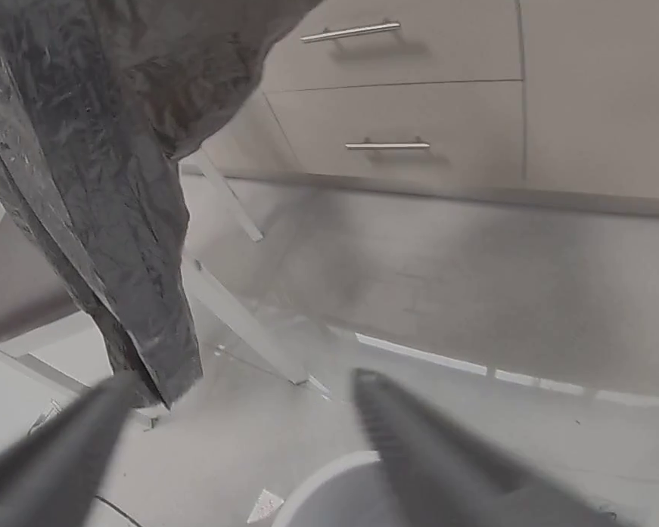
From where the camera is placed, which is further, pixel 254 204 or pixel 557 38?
pixel 254 204

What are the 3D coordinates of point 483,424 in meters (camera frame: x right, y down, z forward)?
(0.241, 0.250, 0.602)

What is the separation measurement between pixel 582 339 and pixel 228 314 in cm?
55.8

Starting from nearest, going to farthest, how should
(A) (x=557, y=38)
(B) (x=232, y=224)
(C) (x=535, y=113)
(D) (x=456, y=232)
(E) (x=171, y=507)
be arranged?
(A) (x=557, y=38)
(C) (x=535, y=113)
(E) (x=171, y=507)
(D) (x=456, y=232)
(B) (x=232, y=224)

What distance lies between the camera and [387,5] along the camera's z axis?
463mm

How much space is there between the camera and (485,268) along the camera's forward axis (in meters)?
0.74

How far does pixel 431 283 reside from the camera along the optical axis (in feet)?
2.50

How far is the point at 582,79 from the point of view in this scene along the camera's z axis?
1.497ft

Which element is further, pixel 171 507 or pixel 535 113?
pixel 171 507

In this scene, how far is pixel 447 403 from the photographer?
63.8 centimetres

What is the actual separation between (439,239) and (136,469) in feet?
2.47

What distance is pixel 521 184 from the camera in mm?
662

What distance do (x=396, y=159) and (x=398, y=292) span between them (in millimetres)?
251

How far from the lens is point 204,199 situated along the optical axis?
111.5cm

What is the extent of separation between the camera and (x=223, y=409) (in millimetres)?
736

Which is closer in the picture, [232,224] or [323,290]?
[323,290]

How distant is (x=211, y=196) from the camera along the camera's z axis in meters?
1.12

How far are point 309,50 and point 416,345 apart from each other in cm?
53.0

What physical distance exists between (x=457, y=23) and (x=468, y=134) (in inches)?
7.75

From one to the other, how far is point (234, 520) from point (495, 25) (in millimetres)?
828

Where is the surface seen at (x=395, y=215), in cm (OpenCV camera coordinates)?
(14.7, -10.3, 87.7)

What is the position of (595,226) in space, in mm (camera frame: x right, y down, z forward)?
(512, -48, 706)

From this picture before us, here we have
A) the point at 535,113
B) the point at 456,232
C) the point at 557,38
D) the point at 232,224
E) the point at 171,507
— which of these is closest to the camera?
the point at 557,38
